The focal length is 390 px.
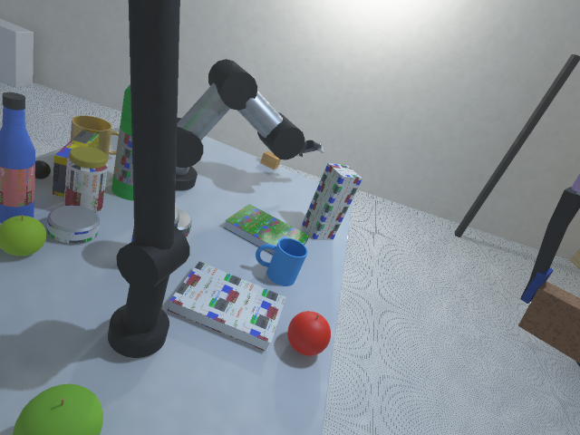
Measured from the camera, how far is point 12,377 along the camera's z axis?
48.0cm

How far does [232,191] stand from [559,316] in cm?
85.4

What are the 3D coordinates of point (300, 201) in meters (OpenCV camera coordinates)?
(0.032, -0.049, 1.183)

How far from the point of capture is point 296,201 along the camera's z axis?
1.174 m

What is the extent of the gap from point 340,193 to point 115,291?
1.803 ft

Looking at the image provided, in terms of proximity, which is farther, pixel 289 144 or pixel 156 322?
pixel 289 144

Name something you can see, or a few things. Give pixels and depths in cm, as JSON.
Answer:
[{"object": "box", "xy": [331, 201], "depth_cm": 95.7}, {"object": "ball", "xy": [42, 169], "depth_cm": 81.8}, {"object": "can", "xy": [72, 225], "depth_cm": 69.8}, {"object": "jar", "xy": [86, 178], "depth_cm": 73.4}]

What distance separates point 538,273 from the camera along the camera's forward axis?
14.48 inches

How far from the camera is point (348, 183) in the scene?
94.7cm

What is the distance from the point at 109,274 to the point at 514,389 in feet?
6.668

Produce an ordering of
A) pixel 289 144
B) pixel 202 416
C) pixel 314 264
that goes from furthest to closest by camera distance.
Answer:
1. pixel 289 144
2. pixel 314 264
3. pixel 202 416

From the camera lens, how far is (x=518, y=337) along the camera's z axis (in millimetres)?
2323

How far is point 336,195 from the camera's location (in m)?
0.952

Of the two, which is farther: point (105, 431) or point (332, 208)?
point (332, 208)

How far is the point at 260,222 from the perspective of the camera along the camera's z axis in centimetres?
95.5

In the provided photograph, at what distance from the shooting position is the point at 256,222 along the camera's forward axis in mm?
949

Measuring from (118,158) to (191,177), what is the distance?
0.201m

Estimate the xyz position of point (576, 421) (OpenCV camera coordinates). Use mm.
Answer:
(1387, 988, 1864)
